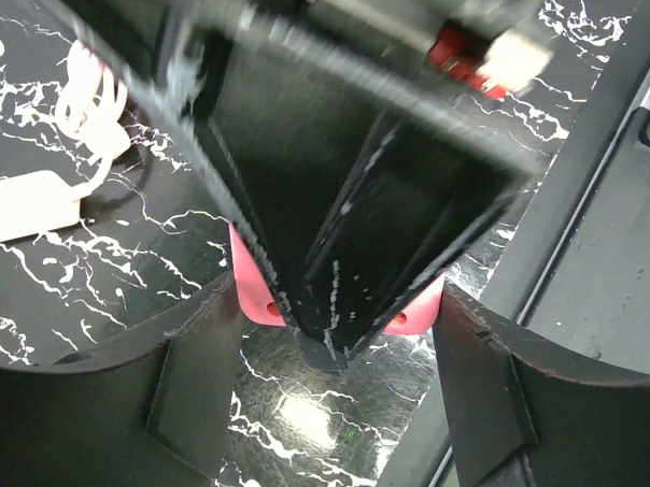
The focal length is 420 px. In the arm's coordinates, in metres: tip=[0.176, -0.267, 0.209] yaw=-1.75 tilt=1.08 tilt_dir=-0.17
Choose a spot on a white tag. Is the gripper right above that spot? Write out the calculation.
White tag: at (32, 201)
Going straight down, the gripper lands at: (340, 287)
Error right in the picture ≈ -0.248 m
Error up in the picture ≈ 0.079 m
Picture right, in the arm's axes = (cos(yaw), sin(yaw)) = (cos(-1.75), sin(-1.75)) = (-0.178, -0.984)
Picture up, in the arm's axes = (-sin(yaw), cos(yaw)) = (0.984, -0.178)
Move = error right · picture right + error up · picture up = -0.248 · (-0.178, -0.984) + 0.079 · (0.984, -0.178) = (0.122, 0.230) m
New position = tip + move = (0.176, -0.267) + (0.122, 0.230) = (0.298, -0.037) m
Distance to move = √(0.122² + 0.230²) = 0.260 m
Lined up (within 0.02 m)? 0.260 ≥ 0.02, so no
